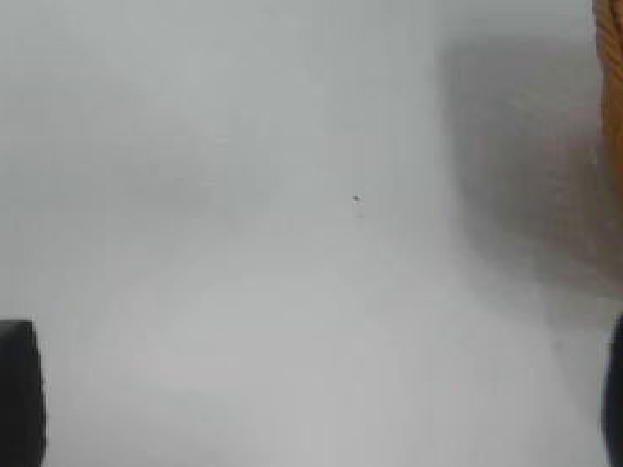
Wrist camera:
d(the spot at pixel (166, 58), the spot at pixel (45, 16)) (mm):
80
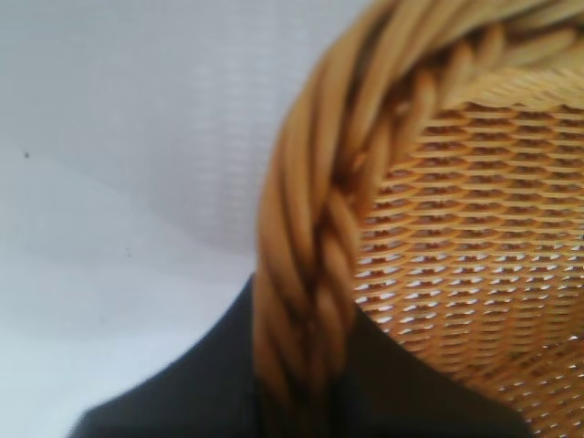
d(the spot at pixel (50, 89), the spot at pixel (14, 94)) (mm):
13
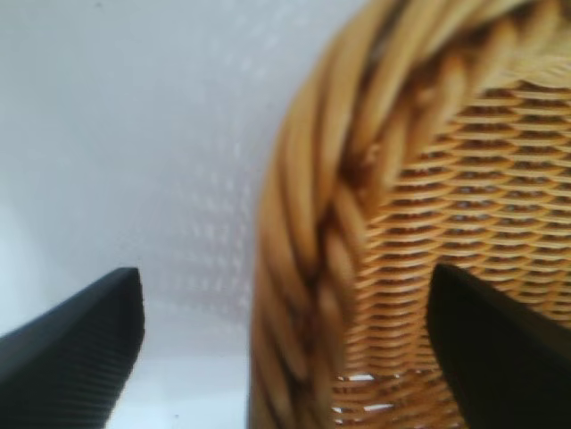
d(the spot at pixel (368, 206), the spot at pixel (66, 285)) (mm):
106
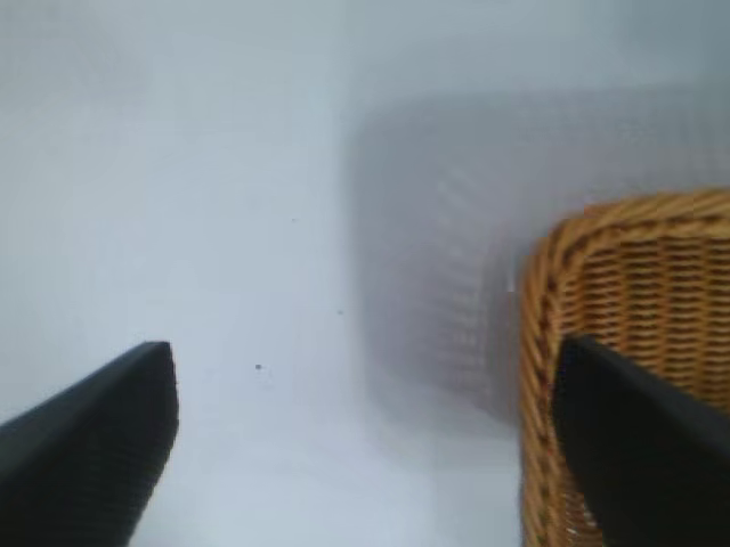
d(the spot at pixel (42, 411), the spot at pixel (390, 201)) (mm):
220
